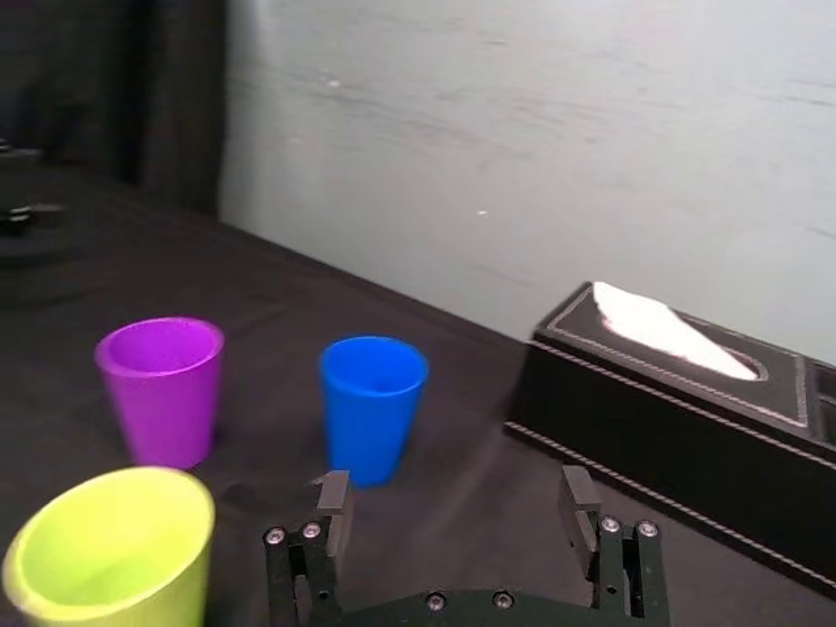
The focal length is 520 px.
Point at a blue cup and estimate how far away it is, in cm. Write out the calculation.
Location: (372, 375)
Edges: (371, 336), (385, 482)
Size in the image = √((385 − 371)² + (482 − 336)²) = 147 px
Actual size ≈ 9.5 cm
Distance = focal length × actual size / size in the image = 520 × 9.5 / 147 = 33.6 cm
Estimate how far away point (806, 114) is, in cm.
54.6
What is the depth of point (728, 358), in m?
0.346
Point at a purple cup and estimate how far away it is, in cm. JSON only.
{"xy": [161, 362], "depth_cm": 33.1}
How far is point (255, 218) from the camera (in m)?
1.077
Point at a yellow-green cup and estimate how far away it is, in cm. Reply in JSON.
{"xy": [114, 555], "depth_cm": 22.0}
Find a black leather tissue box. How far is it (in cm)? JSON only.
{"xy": [729, 453], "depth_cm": 31.1}
